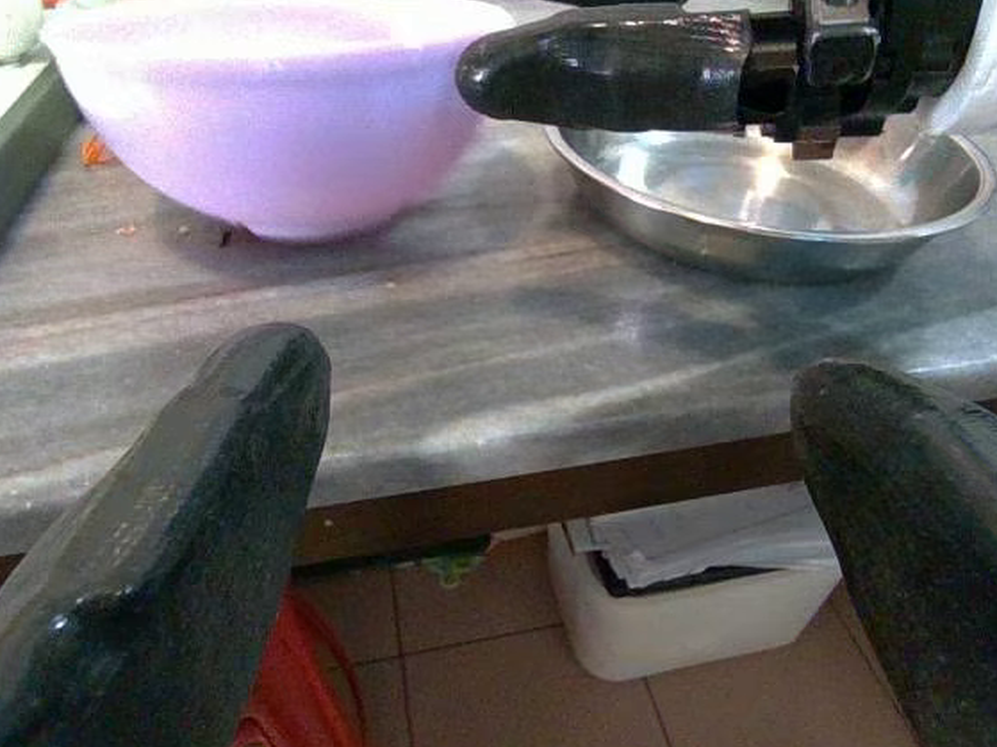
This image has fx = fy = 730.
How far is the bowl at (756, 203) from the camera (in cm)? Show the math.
Real size ≈ 12.8 cm
Opposite edges: (595, 208), (994, 196)
Apparent size = √((994 − 595)² + (208 − 196)²) = 399 px
Distance from the camera = focal length × real size ÷ apparent size = 730 × 12.8 ÷ 399 = 23.4 cm
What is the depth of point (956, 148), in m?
0.264
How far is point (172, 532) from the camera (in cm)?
6.0
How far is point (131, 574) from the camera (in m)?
0.056
